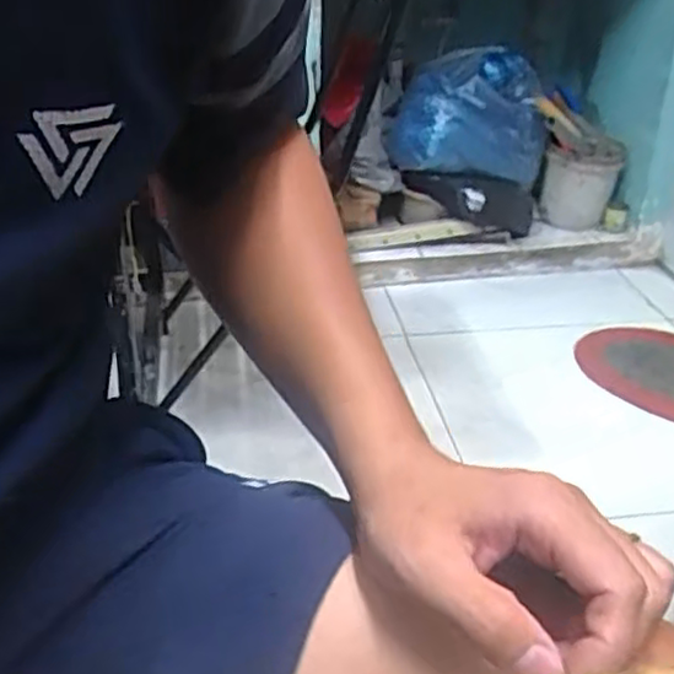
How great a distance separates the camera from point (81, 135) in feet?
0.890

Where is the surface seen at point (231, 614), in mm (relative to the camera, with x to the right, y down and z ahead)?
(-44, 117, 345)

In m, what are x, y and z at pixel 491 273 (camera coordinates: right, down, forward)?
(0.345, -0.142, 1.829)

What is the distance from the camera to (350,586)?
0.344 meters

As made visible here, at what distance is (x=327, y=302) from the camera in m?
0.420

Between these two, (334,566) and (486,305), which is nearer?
(334,566)

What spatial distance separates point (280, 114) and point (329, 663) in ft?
0.894

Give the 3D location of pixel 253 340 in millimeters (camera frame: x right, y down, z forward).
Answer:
(-44, 2, 437)

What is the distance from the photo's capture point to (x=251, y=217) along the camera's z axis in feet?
1.432

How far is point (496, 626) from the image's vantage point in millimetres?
283

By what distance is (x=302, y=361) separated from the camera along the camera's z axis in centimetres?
41.3

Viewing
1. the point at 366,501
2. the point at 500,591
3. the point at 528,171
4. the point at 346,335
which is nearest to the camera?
the point at 500,591

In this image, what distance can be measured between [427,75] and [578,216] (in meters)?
0.456

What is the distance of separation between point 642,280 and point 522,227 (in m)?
0.291

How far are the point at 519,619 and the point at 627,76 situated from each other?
164.8 centimetres

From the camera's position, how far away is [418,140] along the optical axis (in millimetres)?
1738

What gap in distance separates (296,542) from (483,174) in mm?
1484

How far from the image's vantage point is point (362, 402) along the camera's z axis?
1.268 ft

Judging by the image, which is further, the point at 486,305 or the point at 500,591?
the point at 486,305

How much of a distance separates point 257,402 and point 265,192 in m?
1.025

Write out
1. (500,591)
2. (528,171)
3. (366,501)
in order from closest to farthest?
(500,591) → (366,501) → (528,171)

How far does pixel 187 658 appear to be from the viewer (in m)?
0.335
